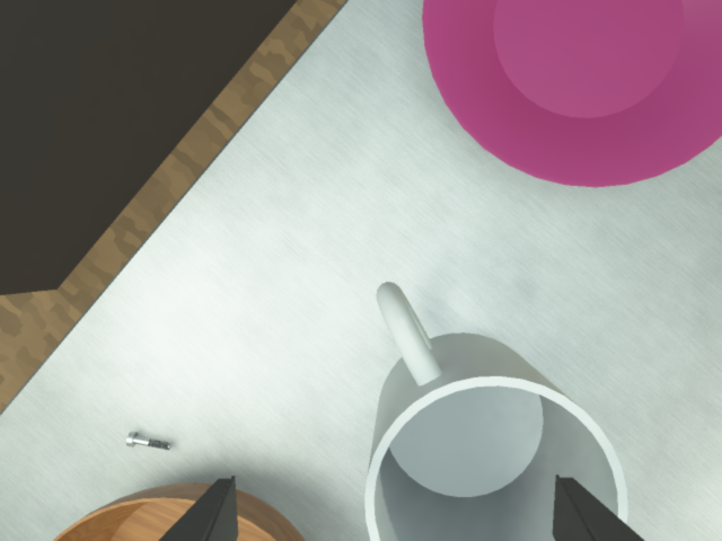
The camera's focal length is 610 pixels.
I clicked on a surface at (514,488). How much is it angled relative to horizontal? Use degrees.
90
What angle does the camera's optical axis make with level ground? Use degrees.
86
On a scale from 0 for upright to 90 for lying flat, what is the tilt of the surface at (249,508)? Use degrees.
9
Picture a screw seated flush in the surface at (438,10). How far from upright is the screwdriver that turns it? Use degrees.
22
